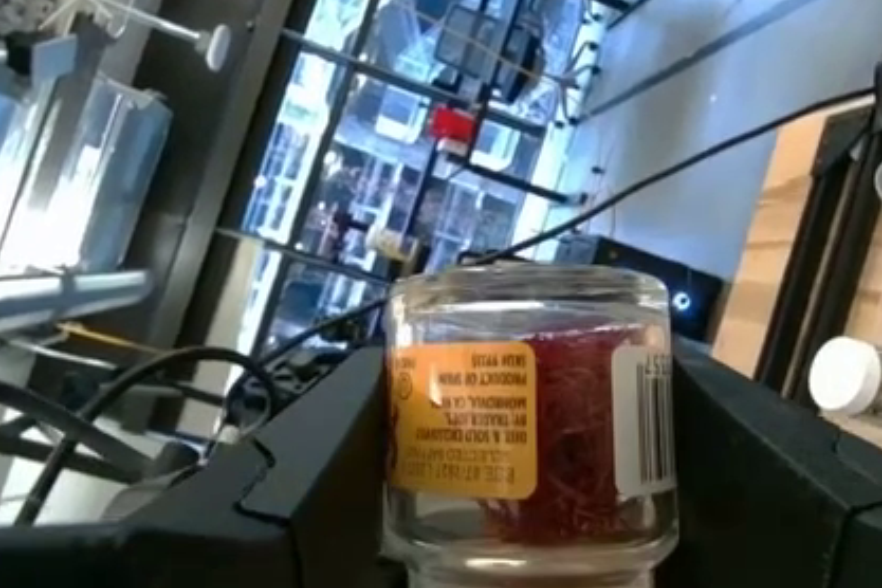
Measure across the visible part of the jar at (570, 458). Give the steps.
Real span ≈ 3.6 cm
Opposite edges: (388, 458), (671, 458)
Span in pixels = 671 - 388 = 283 px
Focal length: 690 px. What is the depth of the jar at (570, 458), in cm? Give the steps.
Depth = focal length × real span / span in pixels = 690 × 3.6 / 283 = 8.8 cm
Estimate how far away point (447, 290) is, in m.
0.090
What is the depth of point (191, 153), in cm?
370.5
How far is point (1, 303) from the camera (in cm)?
273.8
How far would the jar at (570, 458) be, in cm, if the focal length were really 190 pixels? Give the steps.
Depth = focal length × real span / span in pixels = 190 × 3.6 / 283 = 2.4 cm
